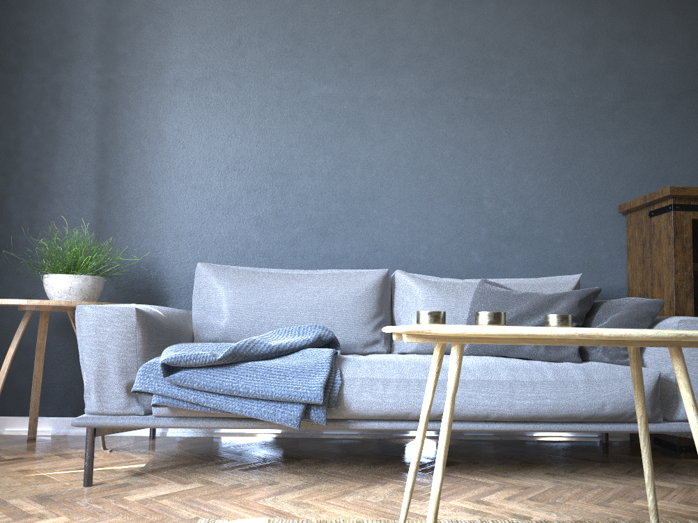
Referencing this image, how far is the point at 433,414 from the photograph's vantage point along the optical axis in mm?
2035

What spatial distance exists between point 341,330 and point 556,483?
1.01 m

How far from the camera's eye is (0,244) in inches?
116

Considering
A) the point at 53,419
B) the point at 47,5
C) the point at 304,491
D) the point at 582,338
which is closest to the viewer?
the point at 582,338

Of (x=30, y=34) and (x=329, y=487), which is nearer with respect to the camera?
(x=329, y=487)

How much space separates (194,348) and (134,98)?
1504 mm

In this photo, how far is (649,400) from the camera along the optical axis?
2.10 metres

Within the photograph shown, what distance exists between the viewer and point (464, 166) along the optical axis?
3.12 meters

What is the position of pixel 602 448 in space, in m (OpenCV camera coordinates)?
(1.16, 0.86, 2.82)

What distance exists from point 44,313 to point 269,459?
115cm

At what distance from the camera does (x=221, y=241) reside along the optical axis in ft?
9.87

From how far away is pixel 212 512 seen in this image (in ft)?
5.72

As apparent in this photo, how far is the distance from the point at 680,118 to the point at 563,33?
0.75 meters

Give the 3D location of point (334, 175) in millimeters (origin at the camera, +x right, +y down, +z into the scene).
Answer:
(-71, -425, 3075)

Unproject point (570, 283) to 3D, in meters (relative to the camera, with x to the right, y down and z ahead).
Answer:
(0.99, 0.10, 2.76)

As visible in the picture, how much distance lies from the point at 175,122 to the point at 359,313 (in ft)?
4.39

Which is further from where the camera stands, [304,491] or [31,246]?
[31,246]

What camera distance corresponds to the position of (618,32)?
3240 mm

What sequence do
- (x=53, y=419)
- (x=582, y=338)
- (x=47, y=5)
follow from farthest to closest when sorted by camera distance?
(x=47, y=5) → (x=53, y=419) → (x=582, y=338)

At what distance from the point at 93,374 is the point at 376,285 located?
120cm

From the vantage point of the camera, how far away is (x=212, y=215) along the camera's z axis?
3021mm

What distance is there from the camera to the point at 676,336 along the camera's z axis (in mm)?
1304

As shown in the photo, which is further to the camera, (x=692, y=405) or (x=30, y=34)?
(x=30, y=34)
